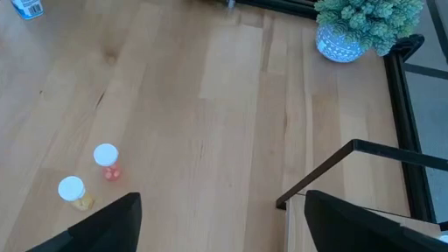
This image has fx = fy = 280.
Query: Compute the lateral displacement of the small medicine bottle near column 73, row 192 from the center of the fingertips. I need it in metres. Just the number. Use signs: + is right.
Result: -0.146
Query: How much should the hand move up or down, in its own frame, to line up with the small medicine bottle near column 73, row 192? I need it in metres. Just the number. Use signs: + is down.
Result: 0.087
